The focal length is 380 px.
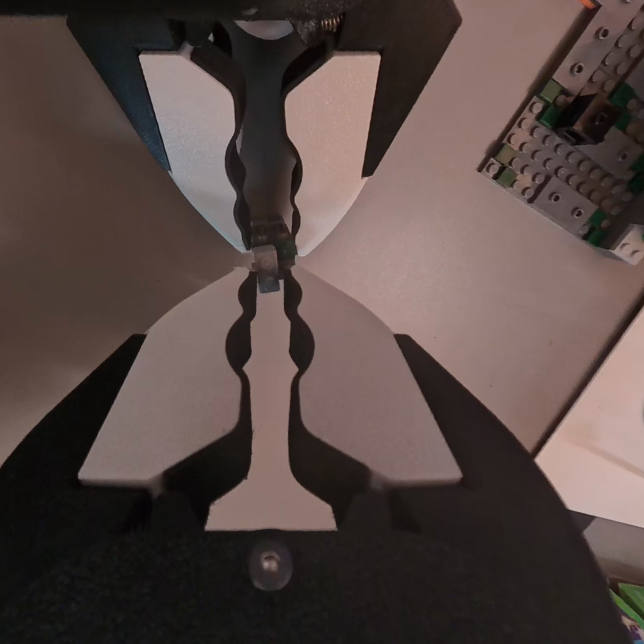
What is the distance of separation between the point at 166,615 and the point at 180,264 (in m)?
0.177

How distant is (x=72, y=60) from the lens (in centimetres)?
15.0

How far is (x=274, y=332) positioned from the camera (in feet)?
0.734

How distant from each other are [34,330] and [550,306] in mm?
303

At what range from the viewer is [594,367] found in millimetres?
272

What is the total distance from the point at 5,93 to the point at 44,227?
0.206 feet

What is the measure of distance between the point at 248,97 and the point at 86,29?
9.0cm

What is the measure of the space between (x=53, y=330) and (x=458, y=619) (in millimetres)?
229

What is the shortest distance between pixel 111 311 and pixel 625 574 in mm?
454

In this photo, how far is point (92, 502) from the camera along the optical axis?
0.058 m

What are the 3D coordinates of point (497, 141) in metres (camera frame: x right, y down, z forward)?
(0.087, -0.093, 0.201)

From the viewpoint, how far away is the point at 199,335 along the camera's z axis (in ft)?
0.300

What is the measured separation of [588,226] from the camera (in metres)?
0.225

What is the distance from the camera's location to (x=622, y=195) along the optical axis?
0.221m

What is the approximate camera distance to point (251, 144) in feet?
0.590

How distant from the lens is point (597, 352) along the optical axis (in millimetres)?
268

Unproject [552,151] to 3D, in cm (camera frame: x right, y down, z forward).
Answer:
(11.4, -8.8, 20.5)

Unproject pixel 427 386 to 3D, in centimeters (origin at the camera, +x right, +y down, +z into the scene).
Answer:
(2.1, 1.3, 8.6)
